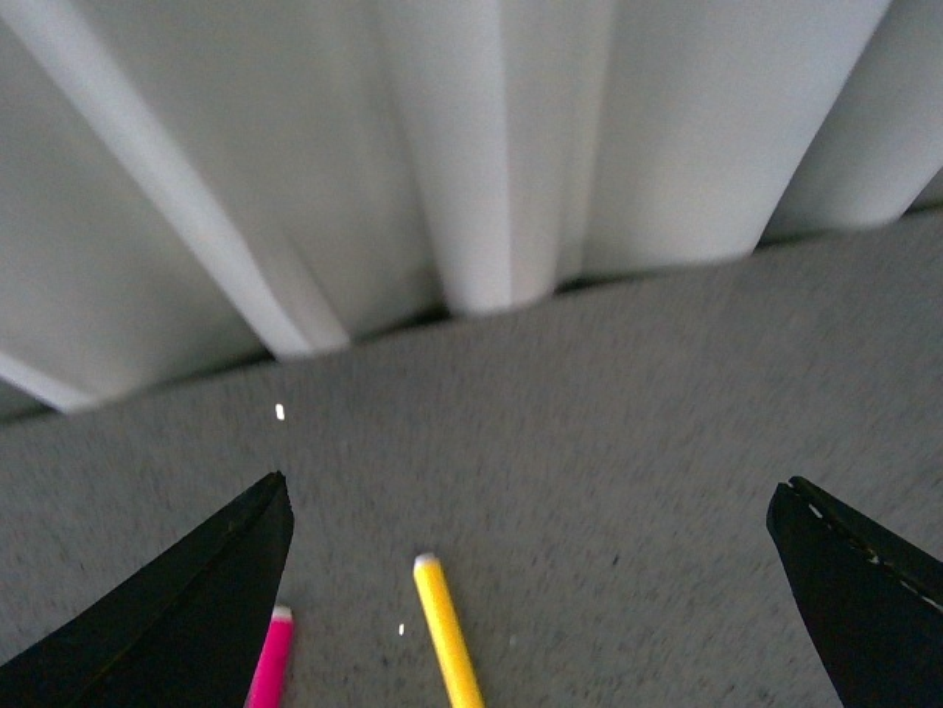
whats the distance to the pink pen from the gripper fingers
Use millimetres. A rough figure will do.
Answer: About 255mm.
